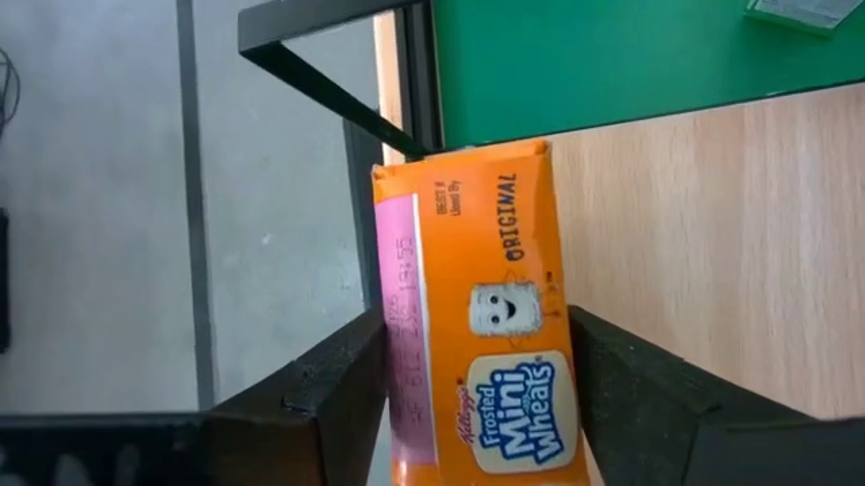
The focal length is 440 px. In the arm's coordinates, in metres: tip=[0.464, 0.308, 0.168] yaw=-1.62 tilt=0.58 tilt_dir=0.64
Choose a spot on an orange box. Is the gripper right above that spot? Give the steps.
Orange box: at (484, 425)
Going straight down, the gripper lands at: (476, 323)
Offset right in the image ≈ 0.009 m
Offset up in the image ≈ -0.018 m
Image right, in the arm's axes = (cos(yaw), sin(yaw)) = (cos(-1.62), sin(-1.62)) = (-0.049, -0.999)
Image up, in the arm's axes = (-sin(yaw), cos(yaw)) = (0.999, -0.049)
Move = offset right × image right + offset up × image up = 0.009 × (-0.049, -0.999) + (-0.018) × (0.999, -0.049) = (-0.018, -0.008) m
Goal = tip + move = (0.464, 0.308) + (-0.018, -0.008) = (0.446, 0.300) m
Length of the move = √((-0.018)² + (-0.008)²) = 0.01970 m
Lined up (within 0.02 m)? 0.01970 < 0.02, so yes
